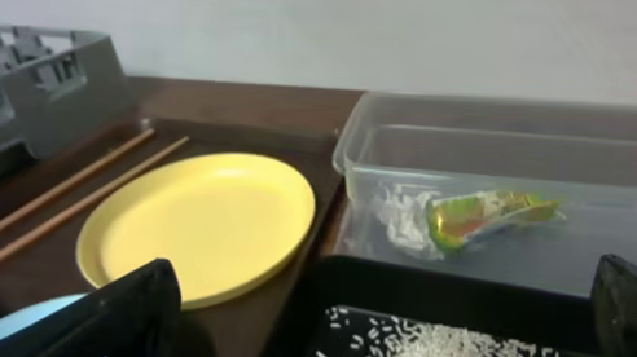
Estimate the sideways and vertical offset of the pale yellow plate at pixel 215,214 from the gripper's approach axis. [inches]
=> left: 5.7 in, then down: 5.6 in
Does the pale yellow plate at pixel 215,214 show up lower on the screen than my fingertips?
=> no
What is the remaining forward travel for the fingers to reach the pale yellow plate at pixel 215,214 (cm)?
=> around 24.0 cm
